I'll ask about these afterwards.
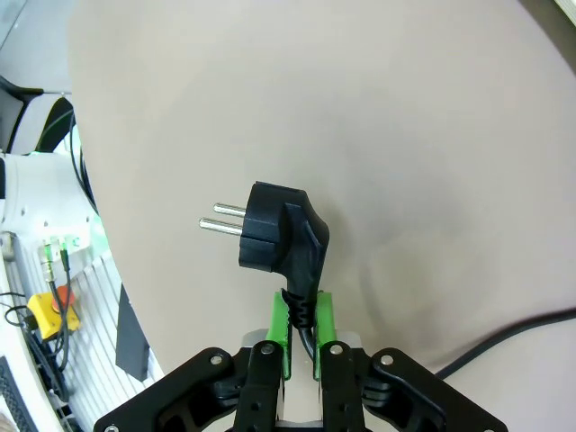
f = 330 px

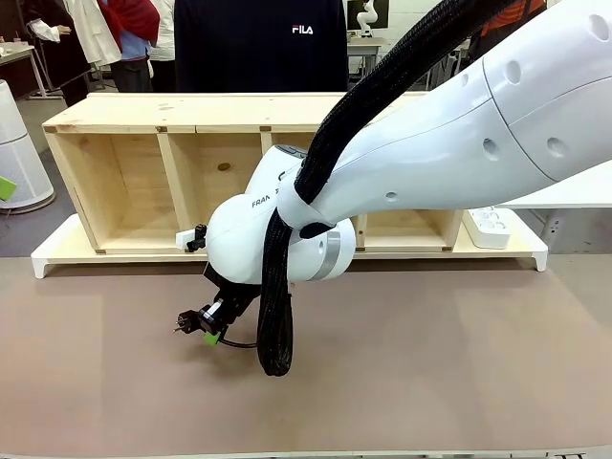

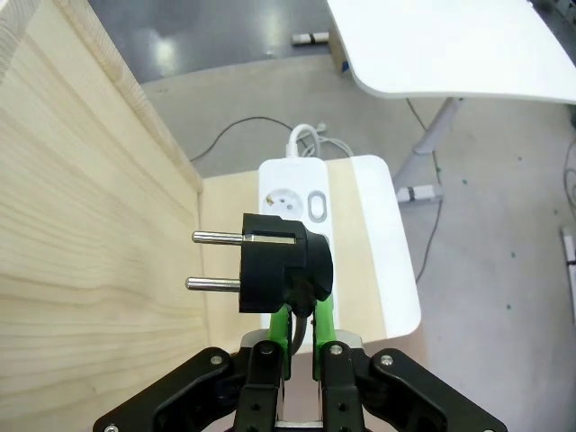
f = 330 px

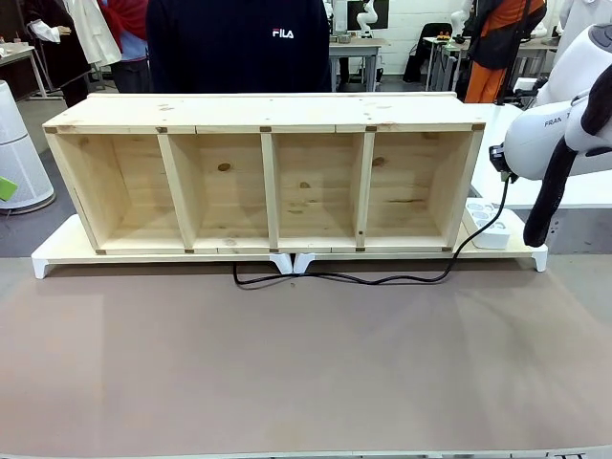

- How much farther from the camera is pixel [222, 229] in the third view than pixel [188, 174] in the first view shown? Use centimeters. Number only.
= 9.6
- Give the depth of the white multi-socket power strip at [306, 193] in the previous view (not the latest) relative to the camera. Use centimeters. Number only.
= 30.3
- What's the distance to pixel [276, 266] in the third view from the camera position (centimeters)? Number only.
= 10.5
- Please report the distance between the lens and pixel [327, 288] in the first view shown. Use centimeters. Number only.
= 20.5
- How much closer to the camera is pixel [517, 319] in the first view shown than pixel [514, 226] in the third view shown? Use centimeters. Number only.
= 112.7
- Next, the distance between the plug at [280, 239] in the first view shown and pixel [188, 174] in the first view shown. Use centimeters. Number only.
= 15.3
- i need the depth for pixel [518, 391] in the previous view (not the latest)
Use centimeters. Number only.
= 107.6
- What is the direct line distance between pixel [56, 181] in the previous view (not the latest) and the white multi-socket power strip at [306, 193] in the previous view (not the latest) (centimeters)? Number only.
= 22.4
